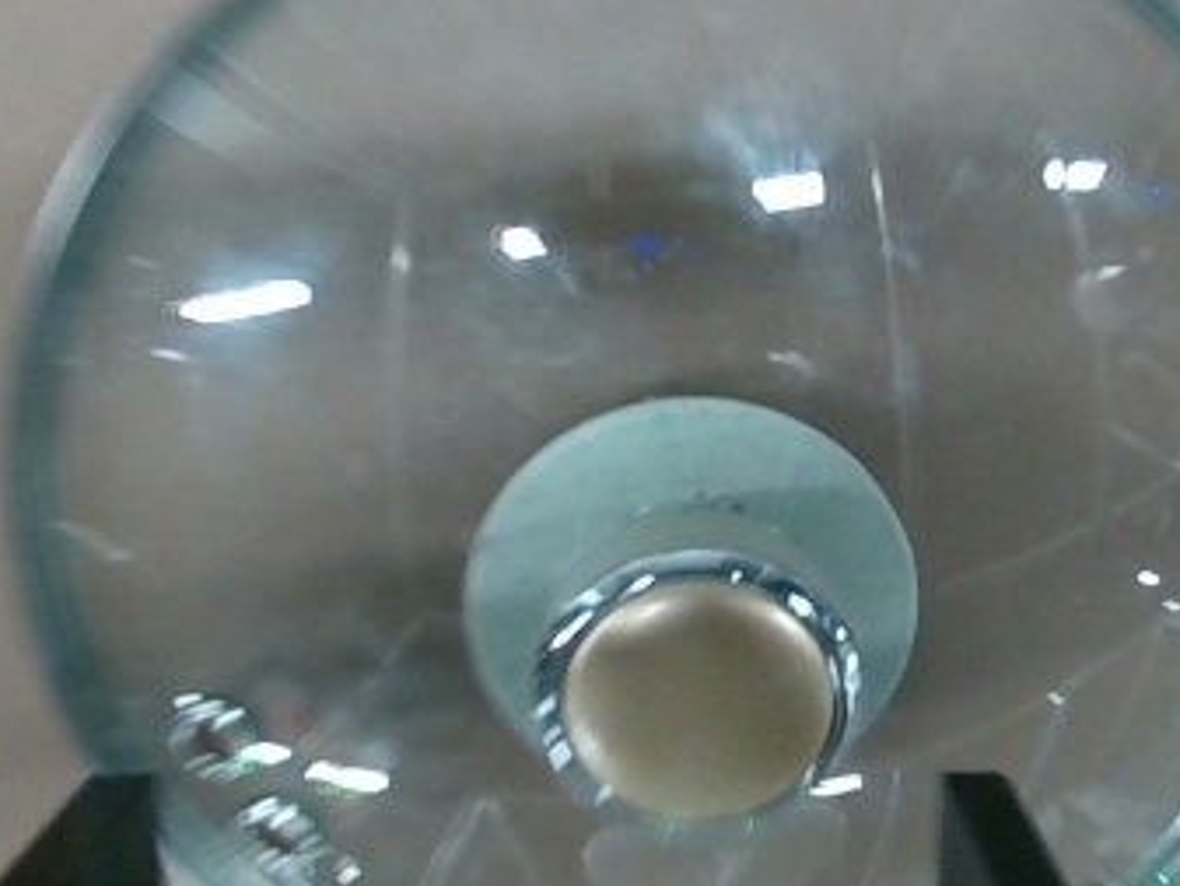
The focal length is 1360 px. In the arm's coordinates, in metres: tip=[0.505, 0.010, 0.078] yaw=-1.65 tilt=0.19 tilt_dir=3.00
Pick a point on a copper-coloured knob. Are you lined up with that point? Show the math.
Copper-coloured knob: pixel (705, 705)
Where the gripper would land: (561, 724)
Error right in the image: about 0.019 m
Error up in the image: about 0.003 m
Image right, in the arm's axes = (cos(yaw), sin(yaw)) = (cos(-1.65), sin(-1.65)) = (-0.079, -0.997)
Image up, in the arm's axes = (-sin(yaw), cos(yaw)) = (0.997, -0.079)
Move = error right * image right + error up * image up = 0.019 * (-0.079, -0.997) + 0.003 * (0.997, -0.079) = (0.001, -0.019) m
Goal = tip + move = (0.505, 0.010) + (0.001, -0.019) = (0.506, -0.009) m
Distance to move = sqrt(0.001^2 + (-0.019)^2) = 0.019 m
Lined up (within 0.02 m)? 0.019 < 0.02, so yes
